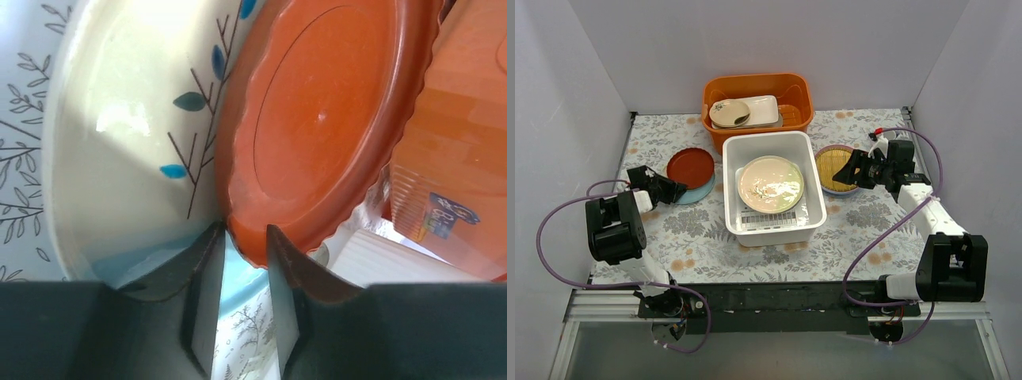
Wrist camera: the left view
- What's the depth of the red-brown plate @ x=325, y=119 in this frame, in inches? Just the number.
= 6.4
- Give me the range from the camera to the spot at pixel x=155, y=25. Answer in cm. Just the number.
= 8.7
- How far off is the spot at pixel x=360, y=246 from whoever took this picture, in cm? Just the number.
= 28.7
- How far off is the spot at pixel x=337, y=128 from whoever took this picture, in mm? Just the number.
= 178
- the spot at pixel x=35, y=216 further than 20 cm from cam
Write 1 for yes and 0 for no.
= 0
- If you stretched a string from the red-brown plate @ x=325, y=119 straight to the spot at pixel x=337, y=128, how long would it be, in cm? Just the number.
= 1.8
